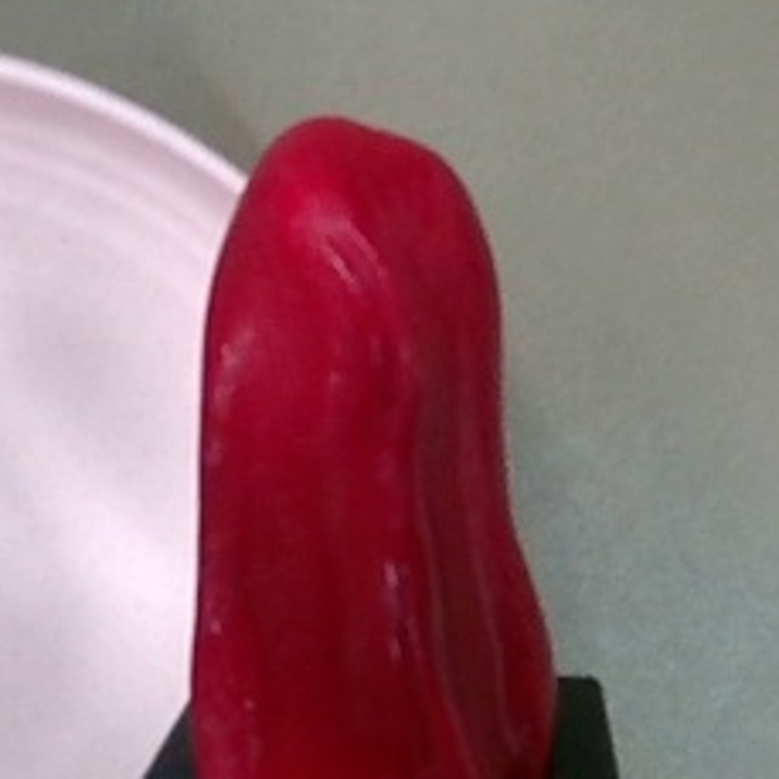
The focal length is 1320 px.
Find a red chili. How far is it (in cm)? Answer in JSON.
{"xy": [375, 654], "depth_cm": 11.8}
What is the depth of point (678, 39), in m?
0.261
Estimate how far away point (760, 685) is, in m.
0.293
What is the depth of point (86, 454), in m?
0.252
